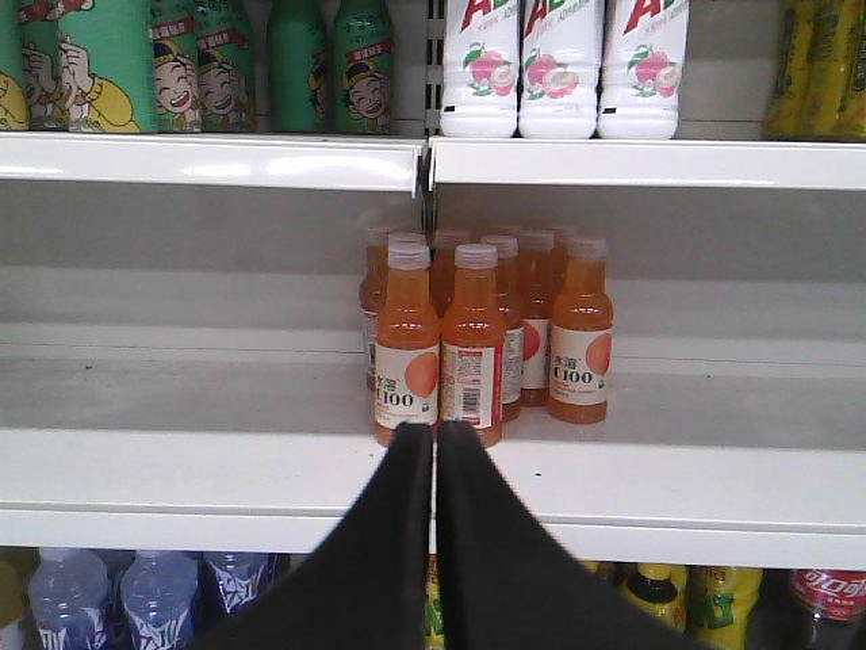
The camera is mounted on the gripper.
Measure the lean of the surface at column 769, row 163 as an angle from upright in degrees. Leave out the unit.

3

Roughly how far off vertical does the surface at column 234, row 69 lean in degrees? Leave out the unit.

4

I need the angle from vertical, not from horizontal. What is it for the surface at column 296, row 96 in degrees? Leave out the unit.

1

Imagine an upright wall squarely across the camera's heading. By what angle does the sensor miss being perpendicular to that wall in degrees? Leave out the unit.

72

